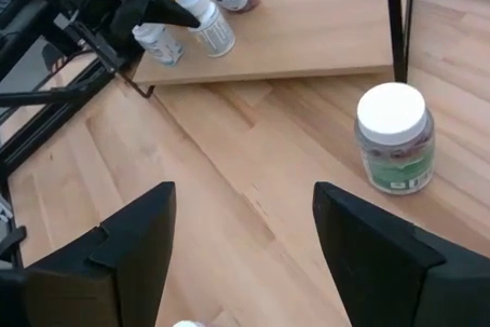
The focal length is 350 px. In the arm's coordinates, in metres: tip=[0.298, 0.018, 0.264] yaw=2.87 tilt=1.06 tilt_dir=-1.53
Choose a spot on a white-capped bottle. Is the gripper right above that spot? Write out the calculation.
White-capped bottle: pixel (214, 33)
Spot straight below the gripper: (378, 316)
Error right in the image ≈ -0.111 m
Error up in the image ≈ 0.342 m
Image right, in the arm's axes = (cos(yaw), sin(yaw)) = (cos(2.87), sin(2.87)) = (-0.963, 0.268)
Image up, in the arm's axes = (-sin(yaw), cos(yaw)) = (-0.268, -0.963)
Move = error right * image right + error up * image up = -0.111 * (-0.963, 0.268) + 0.342 * (-0.268, -0.963) = (0.015, -0.359) m
Target = tip + move = (0.298, 0.018) + (0.015, -0.359) = (0.313, -0.341) m
Distance to move = sqrt(0.015^2 + (-0.359)^2) = 0.359 m
Lined up (within 0.02 m)? 0.359 >= 0.02, so no
